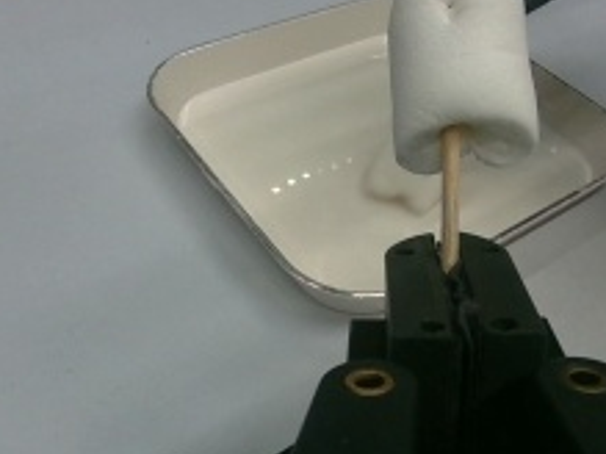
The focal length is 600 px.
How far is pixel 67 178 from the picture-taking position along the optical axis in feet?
0.79

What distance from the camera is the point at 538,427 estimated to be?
6.8cm

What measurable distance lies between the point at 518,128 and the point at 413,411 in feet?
0.23

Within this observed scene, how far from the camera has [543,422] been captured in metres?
0.07

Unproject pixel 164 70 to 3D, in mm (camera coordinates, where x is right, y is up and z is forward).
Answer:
(-54, 62, 256)

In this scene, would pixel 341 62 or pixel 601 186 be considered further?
pixel 341 62

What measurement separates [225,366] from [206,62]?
14.2 centimetres

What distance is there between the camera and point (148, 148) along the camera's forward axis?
0.827ft

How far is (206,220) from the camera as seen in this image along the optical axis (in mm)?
224

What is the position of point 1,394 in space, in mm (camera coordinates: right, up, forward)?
(-84, -48, 179)

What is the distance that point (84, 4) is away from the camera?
1.083ft

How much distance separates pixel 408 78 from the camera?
0.403 feet

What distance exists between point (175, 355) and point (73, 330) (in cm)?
3.4

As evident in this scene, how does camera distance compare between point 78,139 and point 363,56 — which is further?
point 363,56

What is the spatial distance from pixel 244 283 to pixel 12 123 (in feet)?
0.43

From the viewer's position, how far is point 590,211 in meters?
0.22

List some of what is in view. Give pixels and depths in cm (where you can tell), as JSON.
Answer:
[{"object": "white square tray", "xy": [261, 225]}, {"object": "thin wooden skewer", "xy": [449, 197]}, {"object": "white marshmallow", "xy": [460, 65], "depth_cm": 11.4}]
